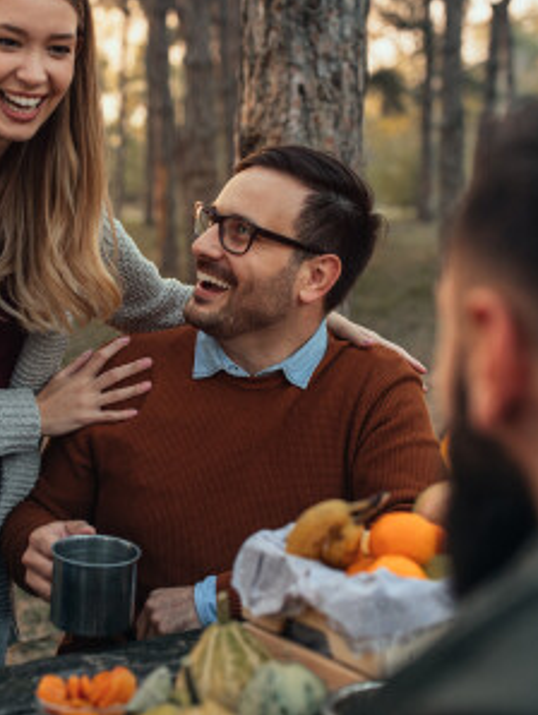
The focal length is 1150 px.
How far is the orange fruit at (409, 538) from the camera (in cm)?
215.6
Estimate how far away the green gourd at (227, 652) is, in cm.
183.4
